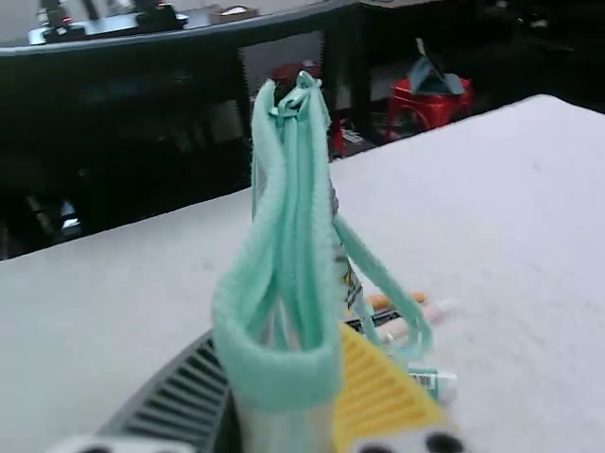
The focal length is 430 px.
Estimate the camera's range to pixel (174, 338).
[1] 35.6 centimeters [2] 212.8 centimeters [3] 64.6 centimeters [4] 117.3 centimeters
[1] 35.6 centimeters
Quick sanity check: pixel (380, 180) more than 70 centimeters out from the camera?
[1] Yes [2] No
[2] No
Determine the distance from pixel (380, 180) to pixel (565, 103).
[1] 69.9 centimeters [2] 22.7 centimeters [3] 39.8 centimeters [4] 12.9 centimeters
[3] 39.8 centimeters
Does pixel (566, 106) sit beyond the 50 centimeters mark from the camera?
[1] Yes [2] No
[1] Yes
